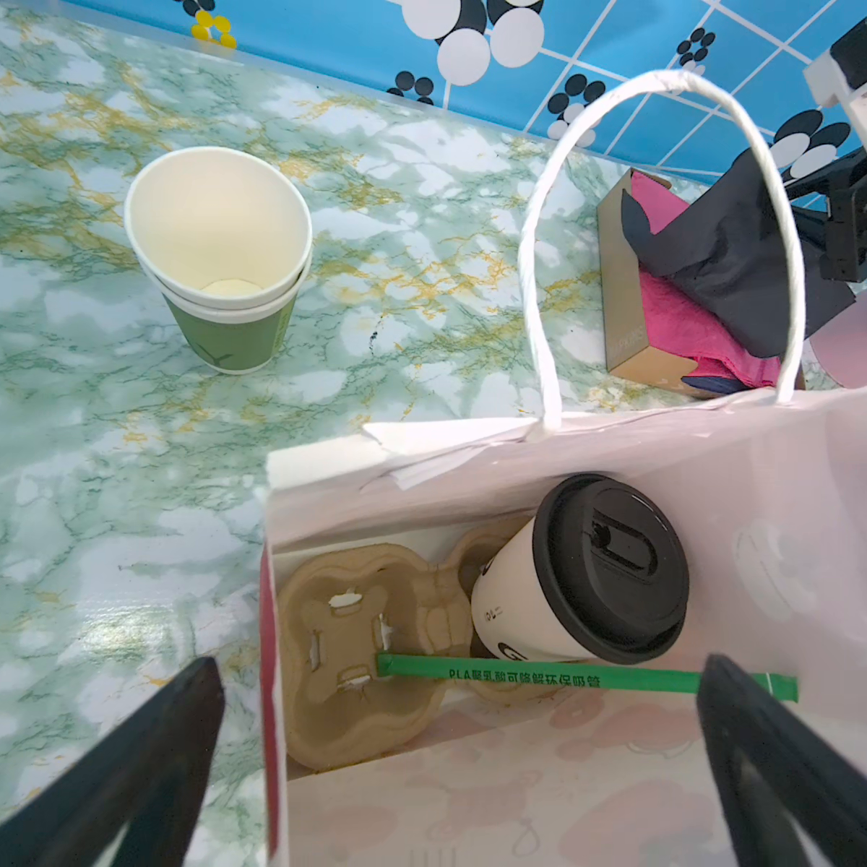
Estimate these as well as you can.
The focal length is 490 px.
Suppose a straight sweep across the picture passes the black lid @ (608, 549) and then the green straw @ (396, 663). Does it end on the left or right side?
left
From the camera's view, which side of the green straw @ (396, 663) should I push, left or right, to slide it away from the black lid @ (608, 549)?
right
